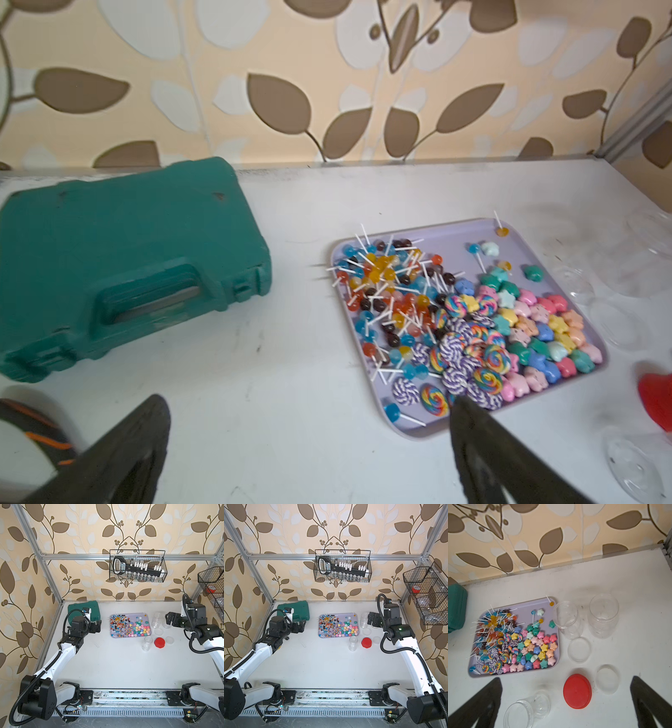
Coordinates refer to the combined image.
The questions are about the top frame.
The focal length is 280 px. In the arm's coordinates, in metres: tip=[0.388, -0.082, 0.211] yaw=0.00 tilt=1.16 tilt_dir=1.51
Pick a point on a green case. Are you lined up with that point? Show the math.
Green case: pixel (117, 266)
Spot straight below the gripper: (278, 465)
Gap right in the picture ≈ -0.168 m
Gap up in the picture ≈ 0.141 m
Picture right, in the arm's axes = (cos(yaw), sin(yaw)) = (cos(0.00), sin(0.00)) = (1.000, 0.000)
Picture up, in the arm's axes = (-sin(yaw), cos(yaw)) = (0.000, 1.000)
Move = gap right × picture right + gap up × picture up = -0.168 × (1.000, 0.000) + 0.141 × (0.000, 1.000) = (-0.168, 0.141) m
New position = tip + move = (0.388, -0.082) + (-0.168, 0.141) = (0.220, 0.059) m
Distance to move = √((-0.168)² + 0.141²) = 0.219 m
Lined up (within 0.02 m)? 0.219 ≥ 0.02, so no
